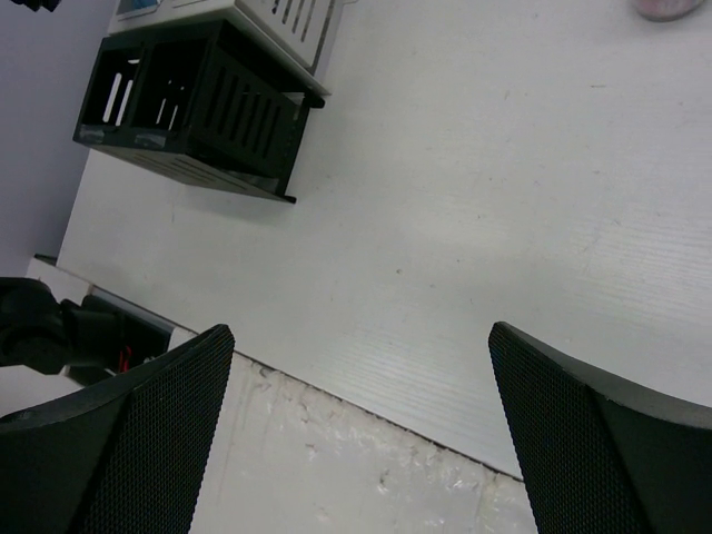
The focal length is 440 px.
pixel (245,137) depth estimate ... 37.8cm
pixel (324,45) depth estimate ... 43.2cm
pixel (596,334) depth estimate ... 27.7cm
pixel (203,215) depth estimate ... 50.4cm
pixel (338,284) depth estimate ... 38.7cm
pixel (147,376) depth estimate ... 9.8cm
